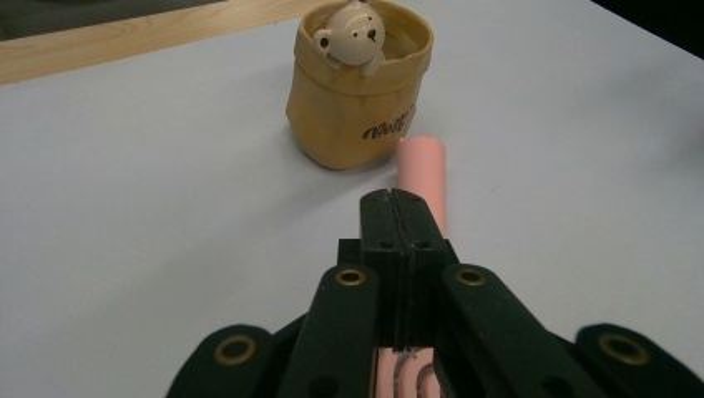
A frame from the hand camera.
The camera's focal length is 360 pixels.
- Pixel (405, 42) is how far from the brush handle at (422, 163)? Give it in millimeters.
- Approximately 81 millimetres
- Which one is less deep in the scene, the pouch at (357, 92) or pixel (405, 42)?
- The pouch at (357, 92)
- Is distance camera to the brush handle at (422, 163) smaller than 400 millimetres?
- Yes
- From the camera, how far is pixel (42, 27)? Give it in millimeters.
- Approximately 1283 millimetres
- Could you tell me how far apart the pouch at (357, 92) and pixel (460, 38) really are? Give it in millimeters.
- Approximately 230 millimetres
